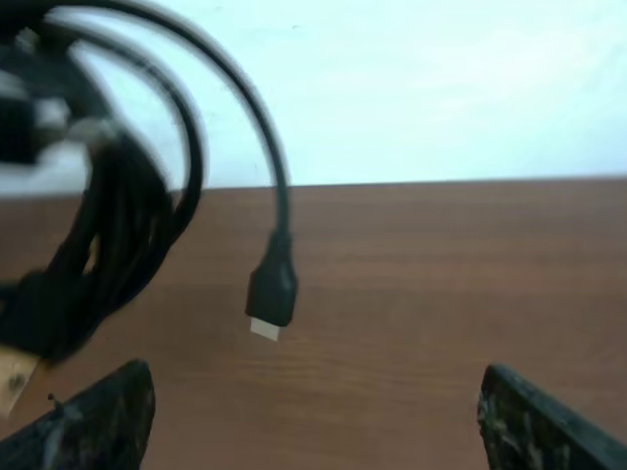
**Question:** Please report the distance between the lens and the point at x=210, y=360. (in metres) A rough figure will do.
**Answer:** 0.43 m

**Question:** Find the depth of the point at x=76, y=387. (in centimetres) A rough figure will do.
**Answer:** 44 cm

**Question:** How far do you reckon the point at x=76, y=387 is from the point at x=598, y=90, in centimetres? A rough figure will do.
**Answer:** 58 cm

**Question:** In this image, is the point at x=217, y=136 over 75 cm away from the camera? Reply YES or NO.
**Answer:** NO

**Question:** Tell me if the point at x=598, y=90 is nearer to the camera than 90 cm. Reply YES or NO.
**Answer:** YES

